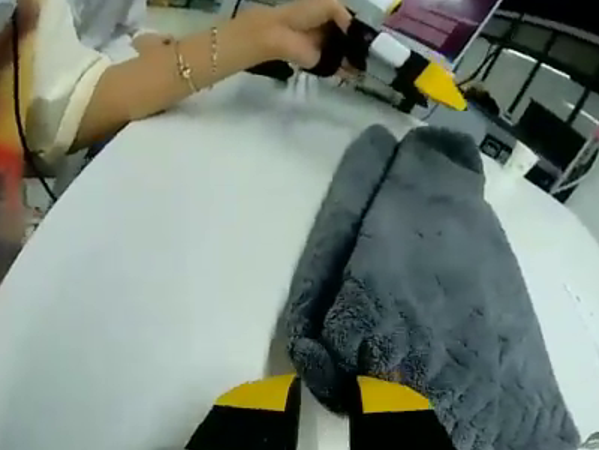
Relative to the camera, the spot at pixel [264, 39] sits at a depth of 265 millimeters.
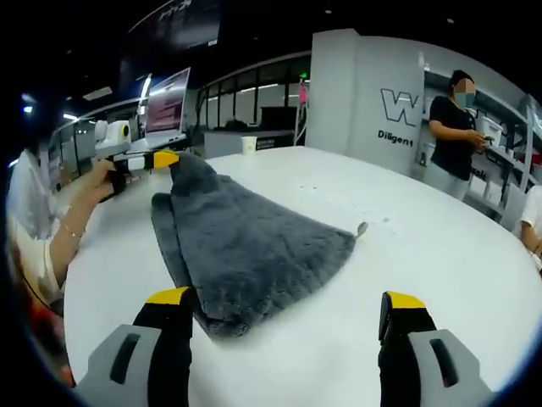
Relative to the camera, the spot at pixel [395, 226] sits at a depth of 321 millimeters.
